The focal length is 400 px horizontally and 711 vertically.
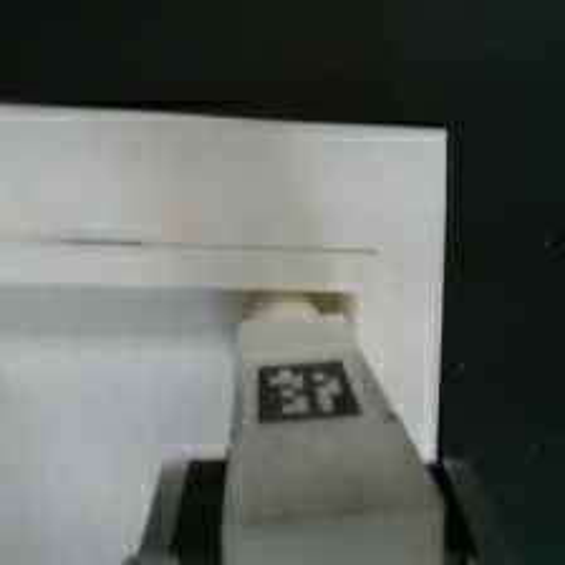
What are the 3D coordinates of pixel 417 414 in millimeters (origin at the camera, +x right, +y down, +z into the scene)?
(41, 24, 125)

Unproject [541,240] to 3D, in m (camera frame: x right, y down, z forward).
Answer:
(0.099, -0.008, 0.156)

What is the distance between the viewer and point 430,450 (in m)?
0.127

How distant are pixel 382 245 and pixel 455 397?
2.43 inches

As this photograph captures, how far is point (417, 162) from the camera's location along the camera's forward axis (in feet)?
0.393

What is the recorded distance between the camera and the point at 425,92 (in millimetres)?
147

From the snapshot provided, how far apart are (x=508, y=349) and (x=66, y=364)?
0.542ft

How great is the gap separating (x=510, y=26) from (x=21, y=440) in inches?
7.68

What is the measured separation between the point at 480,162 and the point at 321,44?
0.214 ft

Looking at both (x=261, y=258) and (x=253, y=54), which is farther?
(x=253, y=54)

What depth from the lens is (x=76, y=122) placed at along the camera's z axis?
10.9 centimetres

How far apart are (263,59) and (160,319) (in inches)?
2.49

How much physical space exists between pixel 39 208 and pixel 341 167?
0.085 meters

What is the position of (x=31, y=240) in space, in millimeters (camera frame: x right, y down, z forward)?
(-71, -6, 111)

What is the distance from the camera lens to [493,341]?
157 mm

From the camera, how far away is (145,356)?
0.142 m

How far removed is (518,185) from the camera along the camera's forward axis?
0.153m

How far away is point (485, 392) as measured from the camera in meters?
0.159

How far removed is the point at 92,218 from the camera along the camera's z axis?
0.112m

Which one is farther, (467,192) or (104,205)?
(467,192)

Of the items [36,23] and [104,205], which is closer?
[104,205]
